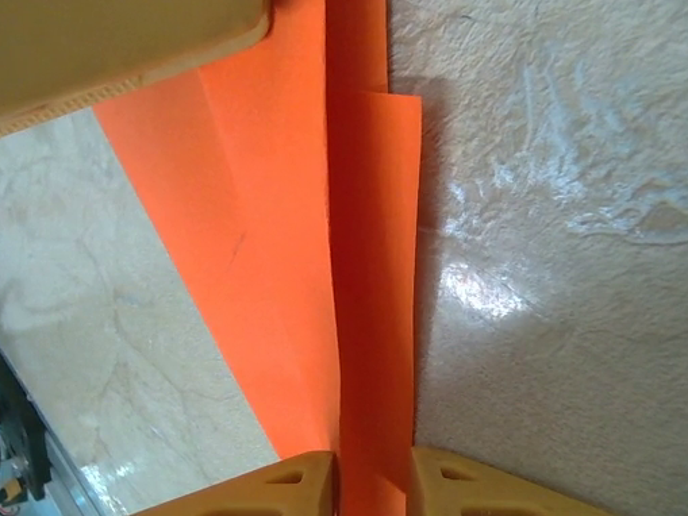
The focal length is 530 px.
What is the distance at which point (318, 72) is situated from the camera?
7.7 cm

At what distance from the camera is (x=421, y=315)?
84mm

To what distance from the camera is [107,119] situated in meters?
0.153

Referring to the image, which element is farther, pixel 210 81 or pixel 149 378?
pixel 149 378

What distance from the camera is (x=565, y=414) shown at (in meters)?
0.068

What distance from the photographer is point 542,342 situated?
0.069 metres

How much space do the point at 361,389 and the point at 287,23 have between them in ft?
0.191

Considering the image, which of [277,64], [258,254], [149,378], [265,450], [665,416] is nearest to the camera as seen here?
[665,416]

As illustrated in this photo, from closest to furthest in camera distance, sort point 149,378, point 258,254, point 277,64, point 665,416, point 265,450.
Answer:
1. point 665,416
2. point 277,64
3. point 258,254
4. point 265,450
5. point 149,378

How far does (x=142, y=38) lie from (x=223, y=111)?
3.7 cm

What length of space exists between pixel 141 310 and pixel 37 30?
0.415 feet

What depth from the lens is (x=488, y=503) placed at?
69 mm

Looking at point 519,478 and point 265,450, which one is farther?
point 265,450

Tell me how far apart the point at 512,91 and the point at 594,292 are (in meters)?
0.026

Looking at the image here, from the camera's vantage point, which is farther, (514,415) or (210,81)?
(210,81)

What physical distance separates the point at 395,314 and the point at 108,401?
6.94 inches

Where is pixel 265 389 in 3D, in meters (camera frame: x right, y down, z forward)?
(-0.017, 0.030, 0.119)

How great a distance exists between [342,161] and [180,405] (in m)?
0.114

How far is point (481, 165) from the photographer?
0.070 m

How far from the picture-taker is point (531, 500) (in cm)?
6.9

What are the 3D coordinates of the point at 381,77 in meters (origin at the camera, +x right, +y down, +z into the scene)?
(0.005, -0.025, 0.076)

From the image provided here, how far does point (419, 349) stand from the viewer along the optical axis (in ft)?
0.280

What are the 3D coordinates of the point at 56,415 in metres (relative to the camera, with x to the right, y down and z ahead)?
(-0.157, 0.086, 0.294)
